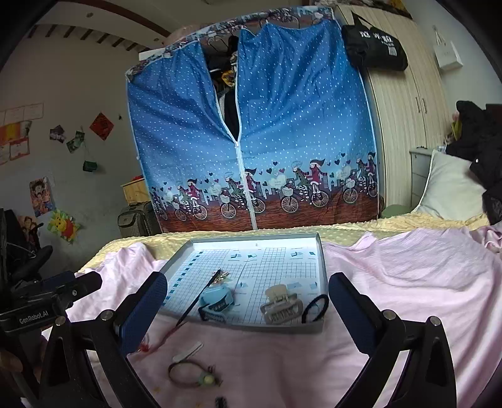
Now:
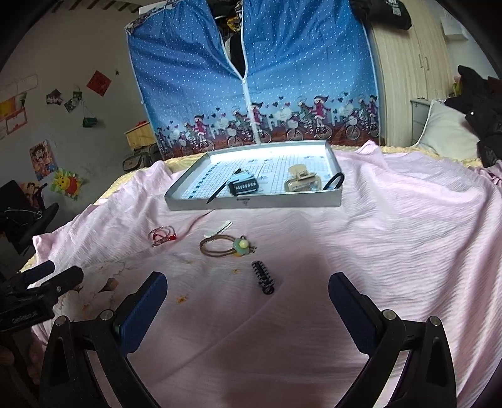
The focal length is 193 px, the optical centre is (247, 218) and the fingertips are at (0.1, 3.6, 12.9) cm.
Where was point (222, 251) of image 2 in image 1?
[188, 383]
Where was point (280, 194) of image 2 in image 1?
[253, 324]
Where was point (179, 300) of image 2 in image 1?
out of view
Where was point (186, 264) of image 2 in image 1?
[153, 391]
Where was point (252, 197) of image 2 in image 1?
[225, 319]
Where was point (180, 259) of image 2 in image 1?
[149, 381]
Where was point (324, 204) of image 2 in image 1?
[302, 332]
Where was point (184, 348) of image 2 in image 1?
out of view
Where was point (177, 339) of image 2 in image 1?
out of view
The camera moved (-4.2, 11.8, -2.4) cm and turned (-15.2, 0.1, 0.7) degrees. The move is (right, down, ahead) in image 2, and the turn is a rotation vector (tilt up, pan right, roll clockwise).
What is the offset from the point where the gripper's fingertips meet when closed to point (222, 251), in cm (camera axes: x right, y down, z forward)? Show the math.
Same point in image 1: (188, 383)
Lens distortion: too large to triangulate
Estimated depth ≈ 25.6 cm
Right of the camera = (x - centre x) × depth / focal length = (222 - 247) × 25.6 / 193 = -3.3 cm
Down from the camera = (y - centre y) × depth / focal length = (251 - 218) × 25.6 / 193 = 4.4 cm
From the fingertips = (right, down, depth) - fingertips = (-3.3, 4.4, 25.6) - (0.1, 3.6, 12.9) = (-3.4, 0.8, 12.7) cm
Between the fingers? no
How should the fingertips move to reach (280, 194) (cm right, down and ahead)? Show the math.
Same point in image 1: (253, 324)
Lens distortion: too large to triangulate
Estimated depth ≈ 29.9 cm
Right of the camera = (x - centre x) × depth / focal length = (280 - 247) × 29.9 / 193 = 5.1 cm
Down from the camera = (y - centre y) × depth / focal length = (194 - 218) × 29.9 / 193 = -3.7 cm
From the fingertips = (right, down, depth) - fingertips = (5.1, -3.7, 29.9) - (0.1, 3.6, 12.9) = (5.0, -7.3, 17.0) cm
Between the fingers? no
